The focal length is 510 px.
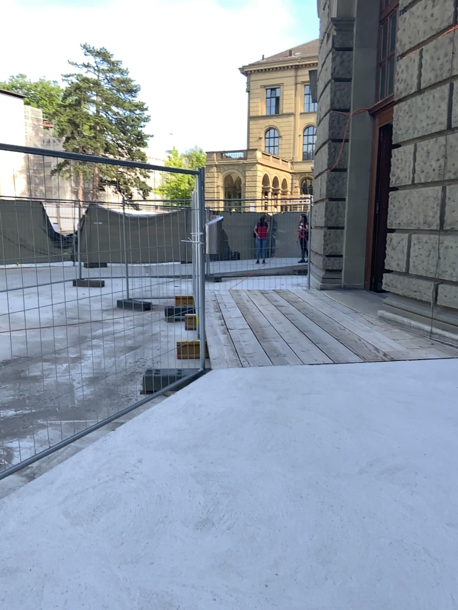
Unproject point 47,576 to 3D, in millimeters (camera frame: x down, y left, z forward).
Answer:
(1145, 741, 2086)

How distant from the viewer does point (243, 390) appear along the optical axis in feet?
13.2

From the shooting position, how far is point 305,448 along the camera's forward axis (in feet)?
10.1

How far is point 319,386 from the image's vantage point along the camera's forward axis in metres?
4.08

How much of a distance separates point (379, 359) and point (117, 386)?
96.5 inches

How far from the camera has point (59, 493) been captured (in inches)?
105

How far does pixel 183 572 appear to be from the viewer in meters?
2.09

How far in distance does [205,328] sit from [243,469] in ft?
6.39

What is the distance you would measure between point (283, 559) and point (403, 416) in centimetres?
168

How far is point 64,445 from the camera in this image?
341 cm

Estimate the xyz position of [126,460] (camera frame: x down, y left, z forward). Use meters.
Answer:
(0.95, 0.60, 3.00)

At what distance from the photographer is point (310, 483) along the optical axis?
2693mm

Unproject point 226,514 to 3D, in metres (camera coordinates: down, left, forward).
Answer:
(1.05, 0.01, 2.46)

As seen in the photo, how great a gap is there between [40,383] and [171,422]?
1.60 metres

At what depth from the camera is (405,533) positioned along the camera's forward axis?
7.50 feet

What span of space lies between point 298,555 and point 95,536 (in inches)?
36.2

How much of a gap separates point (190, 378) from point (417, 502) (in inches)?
99.2

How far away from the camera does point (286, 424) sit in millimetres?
3400
